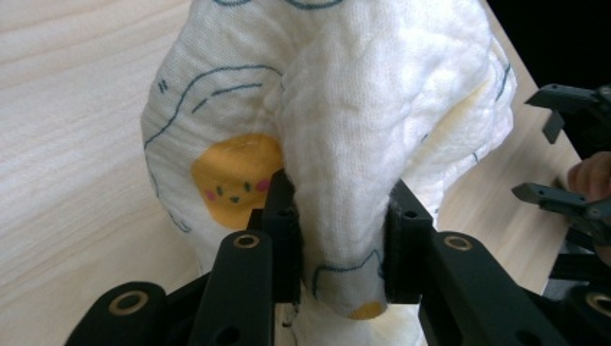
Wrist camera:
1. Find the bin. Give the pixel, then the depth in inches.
bin not visible
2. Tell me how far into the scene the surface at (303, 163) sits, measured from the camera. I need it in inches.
~3.1 inches
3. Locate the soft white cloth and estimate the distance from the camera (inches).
(339, 123), 2.8 inches
